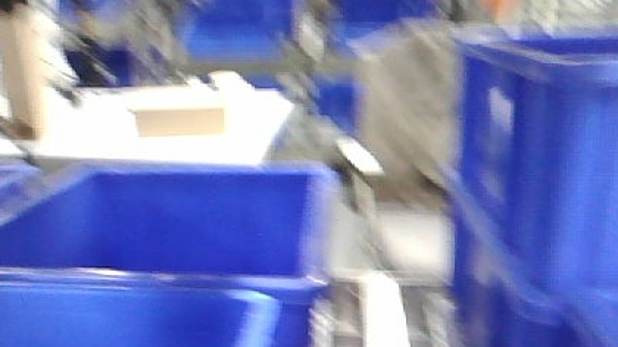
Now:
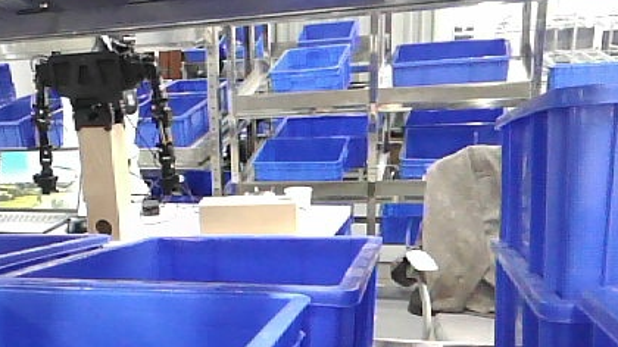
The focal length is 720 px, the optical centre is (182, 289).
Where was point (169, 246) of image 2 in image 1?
[106, 183]
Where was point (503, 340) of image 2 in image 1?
[458, 282]
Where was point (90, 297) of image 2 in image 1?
[24, 295]
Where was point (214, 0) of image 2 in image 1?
out of view
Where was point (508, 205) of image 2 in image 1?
[471, 142]
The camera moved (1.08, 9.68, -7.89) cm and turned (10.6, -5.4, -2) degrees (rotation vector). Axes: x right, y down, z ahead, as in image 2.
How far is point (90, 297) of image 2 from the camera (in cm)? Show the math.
In image 1: (24, 295)
Lens distortion: small
Without the rotation = (24, 295) rotated by (-10.6, 5.4, 2) degrees = (89, 424)
Shift in y = 424 − 297 = 127 px
Pixels from centre = 424 − 289 = 135 px
Depth = (focal length × move down − pixels from centre × move ahead) / shift = (720 × 9.68 − 135 × (-7.89)) / 127 = (6969.6 − (-1065.15)) / 127 = 8034.75 / 127 = 63.3 cm
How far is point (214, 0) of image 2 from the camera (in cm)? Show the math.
In image 1: out of view, so can't triangulate
Depth ≈ 91.6 cm
